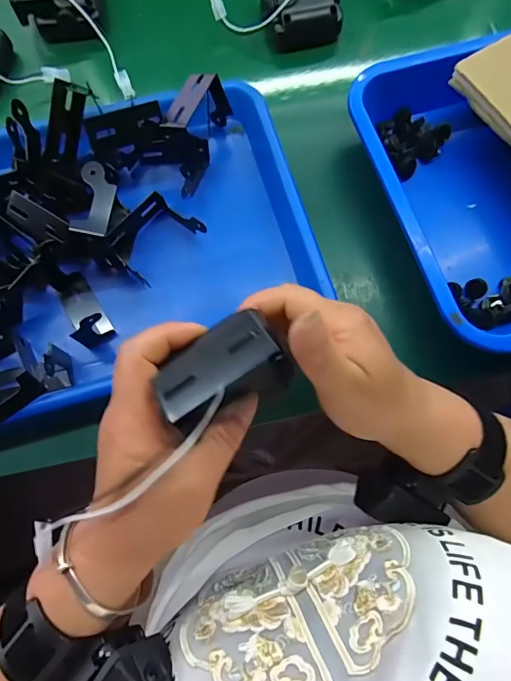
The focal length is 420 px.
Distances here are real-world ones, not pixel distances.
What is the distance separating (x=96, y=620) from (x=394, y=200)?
33.4 cm

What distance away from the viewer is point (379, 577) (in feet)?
0.712

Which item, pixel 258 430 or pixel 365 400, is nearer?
pixel 365 400

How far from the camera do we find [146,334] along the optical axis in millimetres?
203

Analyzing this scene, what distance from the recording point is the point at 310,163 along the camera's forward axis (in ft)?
1.377

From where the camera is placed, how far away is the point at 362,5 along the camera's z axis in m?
0.467

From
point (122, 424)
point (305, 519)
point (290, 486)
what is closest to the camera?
point (122, 424)

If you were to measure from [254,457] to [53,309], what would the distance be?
281 millimetres

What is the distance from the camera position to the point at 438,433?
0.240 metres

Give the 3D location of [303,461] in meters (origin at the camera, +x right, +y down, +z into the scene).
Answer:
(0.057, 0.145, 0.497)

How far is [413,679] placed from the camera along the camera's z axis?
0.171 m

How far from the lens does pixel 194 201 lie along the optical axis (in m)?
0.371

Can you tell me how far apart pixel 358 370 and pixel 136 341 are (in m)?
0.110

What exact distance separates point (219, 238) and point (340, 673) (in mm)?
305

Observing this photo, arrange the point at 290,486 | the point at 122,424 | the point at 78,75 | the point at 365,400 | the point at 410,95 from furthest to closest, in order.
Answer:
the point at 290,486 → the point at 78,75 → the point at 410,95 → the point at 365,400 → the point at 122,424

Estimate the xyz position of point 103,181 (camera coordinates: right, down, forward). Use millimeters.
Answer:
(-107, -112, 296)

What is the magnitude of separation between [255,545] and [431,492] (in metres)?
0.128

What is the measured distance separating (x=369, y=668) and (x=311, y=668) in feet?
0.087

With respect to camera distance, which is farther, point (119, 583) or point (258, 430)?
point (258, 430)

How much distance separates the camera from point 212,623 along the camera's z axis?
0.221 m

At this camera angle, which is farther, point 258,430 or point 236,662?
point 258,430

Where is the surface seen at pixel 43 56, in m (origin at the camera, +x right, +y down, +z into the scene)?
(-0.218, -0.291, 0.432)

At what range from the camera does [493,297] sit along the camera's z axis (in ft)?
1.137
